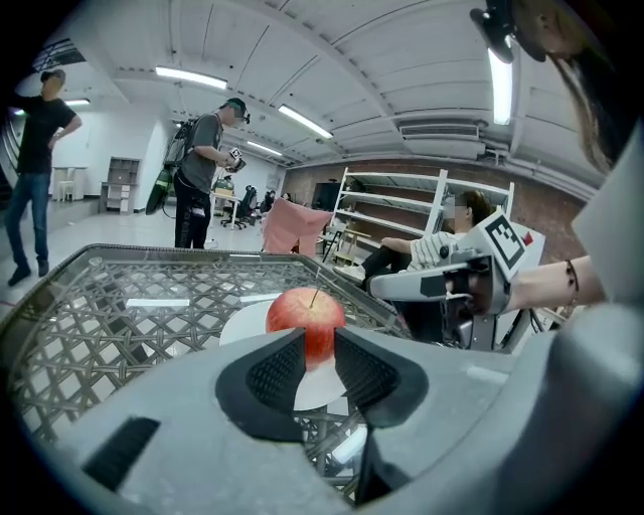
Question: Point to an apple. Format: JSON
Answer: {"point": [304, 311]}

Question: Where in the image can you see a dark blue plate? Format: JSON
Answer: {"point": null}

